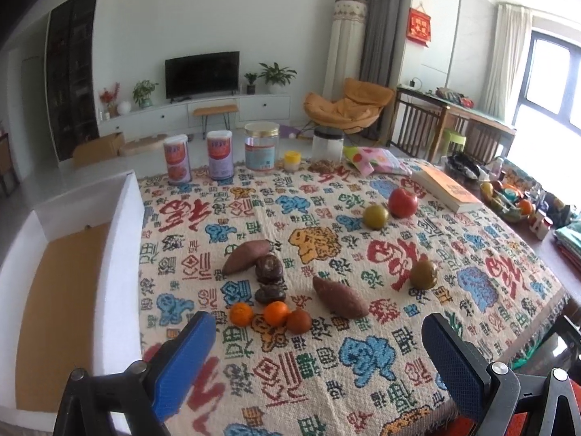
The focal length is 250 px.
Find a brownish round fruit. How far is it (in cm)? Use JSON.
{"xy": [298, 322], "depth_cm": 29.9}
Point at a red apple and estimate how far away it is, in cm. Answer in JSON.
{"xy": [402, 204], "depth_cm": 52.1}
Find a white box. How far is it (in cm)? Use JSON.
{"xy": [114, 200], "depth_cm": 38.8}
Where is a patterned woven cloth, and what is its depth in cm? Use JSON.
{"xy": [343, 392], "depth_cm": 25.5}
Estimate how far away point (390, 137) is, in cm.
245.2
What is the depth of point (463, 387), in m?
0.070
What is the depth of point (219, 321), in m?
0.309
